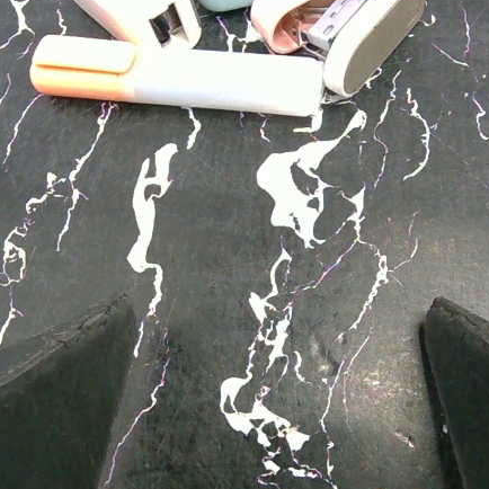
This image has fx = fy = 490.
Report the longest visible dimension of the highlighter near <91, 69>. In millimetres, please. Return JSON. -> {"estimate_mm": 115}
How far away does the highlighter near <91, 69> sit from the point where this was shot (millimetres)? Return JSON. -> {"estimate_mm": 186}
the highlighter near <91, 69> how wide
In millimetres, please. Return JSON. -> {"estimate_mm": 21}
